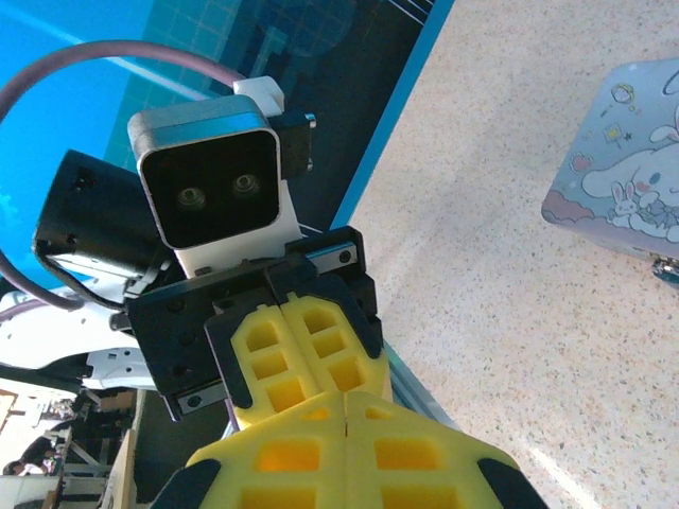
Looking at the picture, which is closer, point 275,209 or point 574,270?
point 275,209

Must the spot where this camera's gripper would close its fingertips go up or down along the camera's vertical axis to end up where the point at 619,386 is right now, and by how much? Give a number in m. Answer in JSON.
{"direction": "down", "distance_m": 0.064}

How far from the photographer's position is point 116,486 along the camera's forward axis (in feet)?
6.347

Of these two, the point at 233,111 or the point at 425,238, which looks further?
the point at 425,238

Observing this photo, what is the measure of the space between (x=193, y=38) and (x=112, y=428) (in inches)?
190.19

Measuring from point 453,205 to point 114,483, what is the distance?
2.268 meters

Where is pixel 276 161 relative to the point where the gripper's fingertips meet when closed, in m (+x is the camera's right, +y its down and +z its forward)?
(-0.023, -0.066, 0.043)

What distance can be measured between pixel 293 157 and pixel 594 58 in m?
0.423

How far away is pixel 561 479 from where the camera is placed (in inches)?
13.05

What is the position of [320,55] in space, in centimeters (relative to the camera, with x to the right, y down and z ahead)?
(-3.5, -35.1, 71.3)

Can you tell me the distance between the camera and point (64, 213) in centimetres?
19.0

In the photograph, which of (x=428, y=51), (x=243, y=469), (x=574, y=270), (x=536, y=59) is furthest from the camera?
(x=428, y=51)

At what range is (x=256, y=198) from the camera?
0.470 ft

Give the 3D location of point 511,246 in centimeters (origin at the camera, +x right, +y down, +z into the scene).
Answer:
(18.1, -1.3, 43.9)

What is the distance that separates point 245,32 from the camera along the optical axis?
25.93 inches

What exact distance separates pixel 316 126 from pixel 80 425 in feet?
15.698

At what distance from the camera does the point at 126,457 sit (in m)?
1.966

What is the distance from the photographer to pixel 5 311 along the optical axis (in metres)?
0.363

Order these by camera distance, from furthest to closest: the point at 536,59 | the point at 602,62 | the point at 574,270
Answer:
the point at 536,59
the point at 602,62
the point at 574,270

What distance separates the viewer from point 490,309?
44.0cm

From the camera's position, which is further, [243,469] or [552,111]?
[552,111]

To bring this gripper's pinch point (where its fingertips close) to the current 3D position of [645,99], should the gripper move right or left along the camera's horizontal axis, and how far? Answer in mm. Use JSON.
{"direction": "right", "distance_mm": 211}

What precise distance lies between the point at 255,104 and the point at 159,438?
7.754ft

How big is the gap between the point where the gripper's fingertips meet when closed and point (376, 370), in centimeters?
3.8

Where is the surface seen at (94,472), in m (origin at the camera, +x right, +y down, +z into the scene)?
(-2.618, 2.274, 4.370)

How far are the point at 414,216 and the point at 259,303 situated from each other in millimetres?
477

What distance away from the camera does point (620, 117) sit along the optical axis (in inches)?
11.77
